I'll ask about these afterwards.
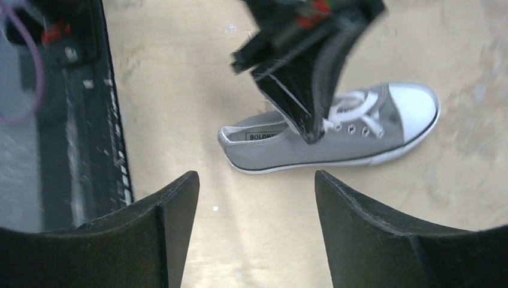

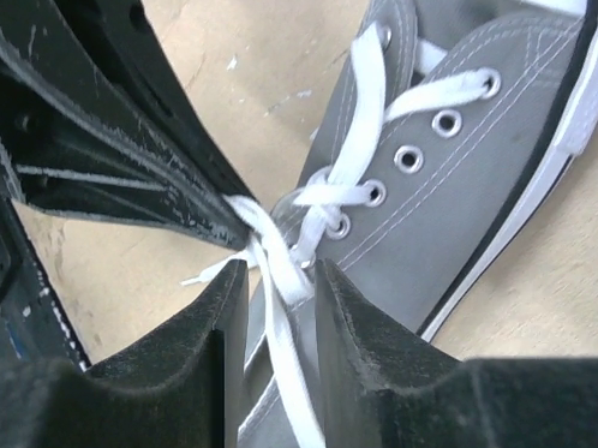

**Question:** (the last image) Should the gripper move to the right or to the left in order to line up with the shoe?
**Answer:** Right.

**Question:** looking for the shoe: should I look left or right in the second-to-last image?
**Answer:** Right.

